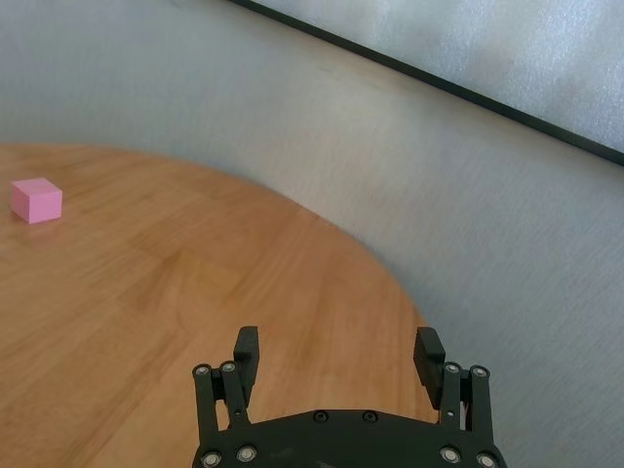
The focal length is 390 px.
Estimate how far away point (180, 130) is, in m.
0.70
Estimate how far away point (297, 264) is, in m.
0.47
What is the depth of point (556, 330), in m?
0.50
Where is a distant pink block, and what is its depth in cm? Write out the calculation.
Position in the image: (38, 201)
Opposite edges: (36, 178), (36, 222)
Apparent size = 222 - 178 = 44 px
True size ≈ 4.4 cm
Depth = focal length × true size / apparent size = 390 × 4.4 / 44 = 39.0 cm
